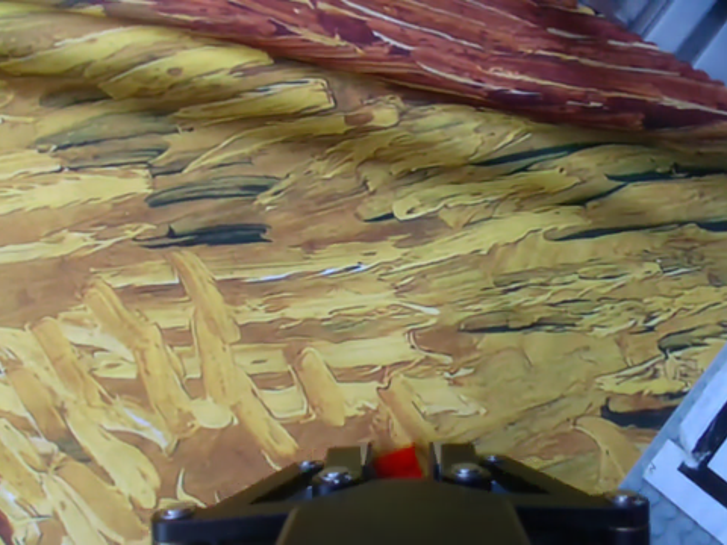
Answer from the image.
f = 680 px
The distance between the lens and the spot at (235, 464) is 10.7 in.
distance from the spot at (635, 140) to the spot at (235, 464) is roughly 7.8 in
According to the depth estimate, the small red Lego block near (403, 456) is 10.3 in from the camera.
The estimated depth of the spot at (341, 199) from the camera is 10.9 in.
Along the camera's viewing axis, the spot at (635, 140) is 10.1 in out.
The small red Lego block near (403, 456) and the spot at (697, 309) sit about 5.0 in from each other.
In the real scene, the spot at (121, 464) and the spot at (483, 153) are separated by 7.3 in, point to point.
